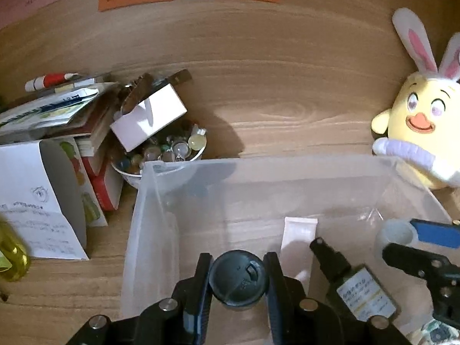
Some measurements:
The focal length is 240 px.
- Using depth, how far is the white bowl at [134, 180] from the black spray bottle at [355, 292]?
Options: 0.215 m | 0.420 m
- 0.215 m
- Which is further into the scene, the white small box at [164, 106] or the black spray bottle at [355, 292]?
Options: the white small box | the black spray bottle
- the white small box
